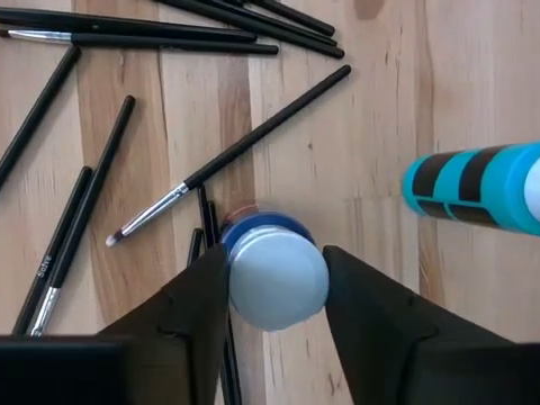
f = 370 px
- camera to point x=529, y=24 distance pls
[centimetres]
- 20.6 cm from the camera.
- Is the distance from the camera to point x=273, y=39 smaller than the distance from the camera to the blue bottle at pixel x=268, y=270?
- No
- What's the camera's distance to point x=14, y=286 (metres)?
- It's about 0.180 m away.
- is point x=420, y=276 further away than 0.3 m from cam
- No
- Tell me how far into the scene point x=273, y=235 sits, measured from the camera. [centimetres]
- It's roughly 9.5 cm from the lens.
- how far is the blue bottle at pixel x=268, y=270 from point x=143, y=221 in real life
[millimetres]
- 111 mm
